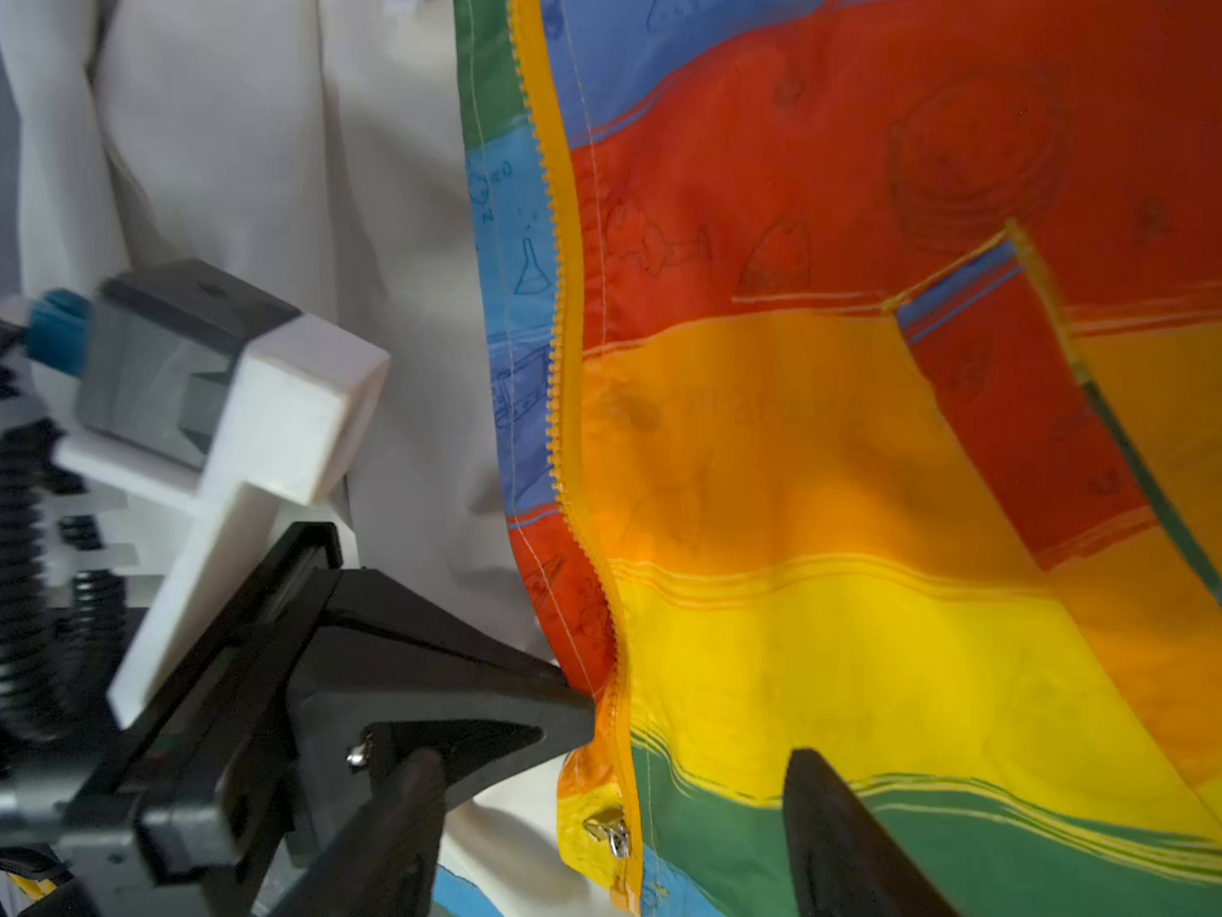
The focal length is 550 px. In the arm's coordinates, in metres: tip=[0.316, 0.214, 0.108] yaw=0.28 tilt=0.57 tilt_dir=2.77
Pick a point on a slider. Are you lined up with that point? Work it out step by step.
Slider: pixel (608, 830)
Spot straight below the gripper: (701, 645)
Gap right in the picture ~ -0.036 m
Gap up in the picture ~ -0.074 m
Picture right, in the arm's axes = (cos(yaw), sin(yaw)) = (cos(0.28), sin(0.28)) = (0.961, 0.276)
Picture up, in the arm's axes = (-sin(yaw), cos(yaw)) = (-0.276, 0.961)
Move = gap right * picture right + gap up * picture up = -0.036 * (0.961, 0.276) + (-0.074) * (-0.276, 0.961) = (-0.014, -0.081) m
Target = tip + move = (0.316, 0.214) + (-0.014, -0.081) = (0.302, 0.133) m
Distance to move = sqrt((-0.014)**2 + (-0.081)**2) = 0.082 m
Lined up (within 0.02 m)? 0.082 >= 0.02, so no
